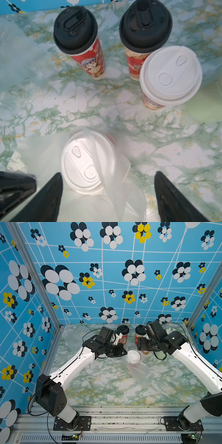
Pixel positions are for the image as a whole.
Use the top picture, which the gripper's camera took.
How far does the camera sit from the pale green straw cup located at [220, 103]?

~23.1 cm.

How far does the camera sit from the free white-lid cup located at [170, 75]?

~19.2 cm.

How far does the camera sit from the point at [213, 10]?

~38.2 cm.

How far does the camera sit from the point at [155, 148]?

~34.1 cm.

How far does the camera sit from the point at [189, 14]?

~38.8 cm.

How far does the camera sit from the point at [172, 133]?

~34.2 cm.

